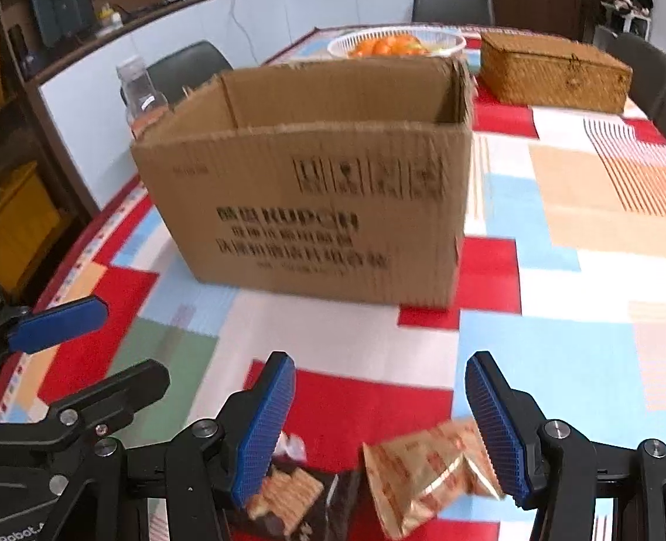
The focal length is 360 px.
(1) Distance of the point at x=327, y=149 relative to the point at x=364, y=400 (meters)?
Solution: Around 0.161 m.
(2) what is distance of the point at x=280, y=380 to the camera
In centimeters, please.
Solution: Depth: 11.1 cm.
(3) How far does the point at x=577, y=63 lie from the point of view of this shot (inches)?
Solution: Depth: 15.5 in.
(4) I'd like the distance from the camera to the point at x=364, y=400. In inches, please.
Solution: 9.2 in or so.
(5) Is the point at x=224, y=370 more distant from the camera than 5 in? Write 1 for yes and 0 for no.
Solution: 1
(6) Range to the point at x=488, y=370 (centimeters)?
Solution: That's 10.1 cm.
